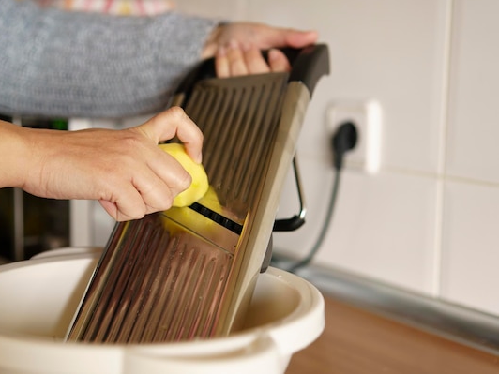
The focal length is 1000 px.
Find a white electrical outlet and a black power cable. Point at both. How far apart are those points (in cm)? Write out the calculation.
White electrical outlet: at (363, 130), depth ~ 111.4 cm
Black power cable: at (339, 154), depth ~ 113.3 cm
Difference across the image ~ 3.6 cm
Depth difference = 113.3 - 111.4 = 1.9 cm
Total distance = sqrt(difference across the image**2 + depth difference**2) = sqrt(3.6**2 + 1.9**2) = 4.1 cm
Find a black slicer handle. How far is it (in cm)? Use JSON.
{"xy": [297, 59], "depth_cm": 98.4}
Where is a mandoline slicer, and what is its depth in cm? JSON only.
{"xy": [216, 228], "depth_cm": 87.9}
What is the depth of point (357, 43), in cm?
112.1
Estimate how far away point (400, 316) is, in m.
1.080
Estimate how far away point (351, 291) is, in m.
1.135
